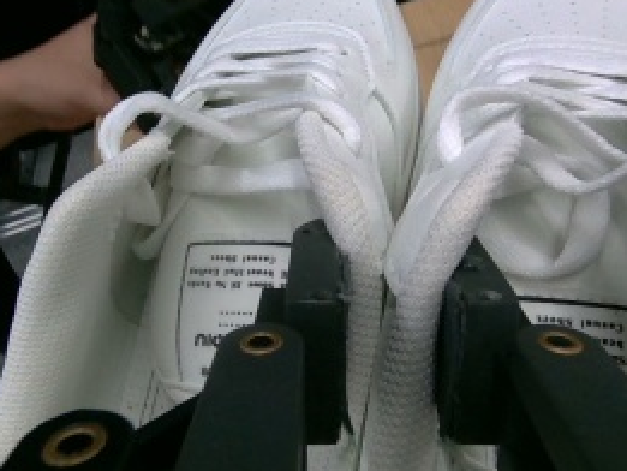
closer one (the surface at (469, 383), the surface at (25, 106)) - the surface at (469, 383)
depth margin the surface at (82, 49) over the surface at (421, 328) - 263 mm
the surface at (476, 277) distance from lens - 83 mm
camera range to the surface at (92, 61) - 348 mm
the surface at (195, 39) depth (from camera) - 348 mm
